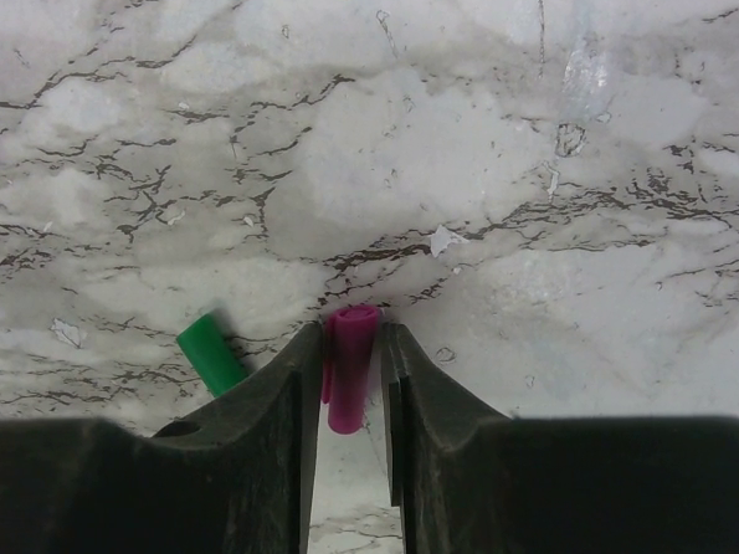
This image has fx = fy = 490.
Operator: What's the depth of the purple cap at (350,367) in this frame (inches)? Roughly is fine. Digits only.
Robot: 6
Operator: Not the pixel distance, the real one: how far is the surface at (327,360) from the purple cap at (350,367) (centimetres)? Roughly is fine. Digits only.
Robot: 1
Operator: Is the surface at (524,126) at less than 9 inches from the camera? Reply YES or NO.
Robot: YES
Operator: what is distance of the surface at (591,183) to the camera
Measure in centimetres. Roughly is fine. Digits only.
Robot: 13
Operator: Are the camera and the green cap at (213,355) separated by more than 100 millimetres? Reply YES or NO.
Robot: YES
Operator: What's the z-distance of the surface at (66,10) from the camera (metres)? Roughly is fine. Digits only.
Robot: 0.12
